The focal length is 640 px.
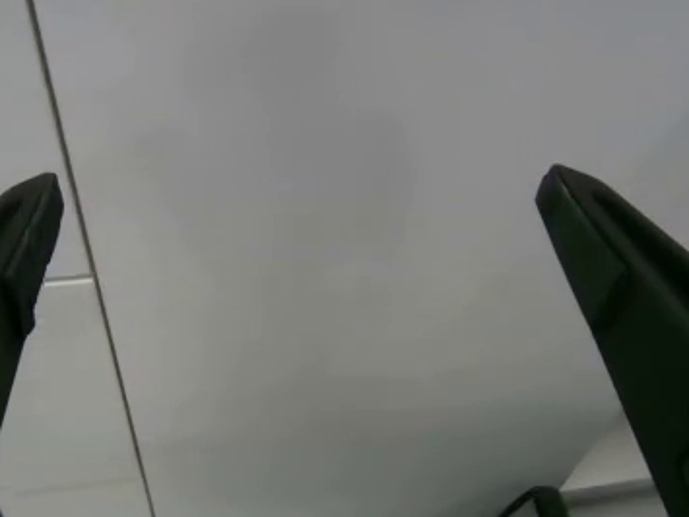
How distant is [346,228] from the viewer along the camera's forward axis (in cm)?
34.2

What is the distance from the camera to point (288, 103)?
0.278 m

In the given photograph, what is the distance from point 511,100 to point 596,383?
29.9 centimetres

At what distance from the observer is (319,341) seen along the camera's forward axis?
407mm

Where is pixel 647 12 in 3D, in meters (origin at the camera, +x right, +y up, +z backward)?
(0.131, 0.107, -0.289)

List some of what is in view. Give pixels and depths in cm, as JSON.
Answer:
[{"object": "shut door", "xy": [420, 164], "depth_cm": 32.1}]

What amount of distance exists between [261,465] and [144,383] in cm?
15.1

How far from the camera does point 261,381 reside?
425mm

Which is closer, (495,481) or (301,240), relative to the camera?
(301,240)

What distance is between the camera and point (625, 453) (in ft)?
2.409

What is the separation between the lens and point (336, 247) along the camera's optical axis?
0.350 m

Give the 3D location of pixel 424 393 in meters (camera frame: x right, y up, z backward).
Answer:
(0.056, -0.099, -0.478)

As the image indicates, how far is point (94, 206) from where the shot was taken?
29.3cm

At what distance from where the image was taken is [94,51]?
239 millimetres

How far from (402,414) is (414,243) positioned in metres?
0.185

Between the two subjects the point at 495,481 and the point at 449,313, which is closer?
the point at 449,313

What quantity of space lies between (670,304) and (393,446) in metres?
0.455

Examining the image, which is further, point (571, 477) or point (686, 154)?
point (571, 477)
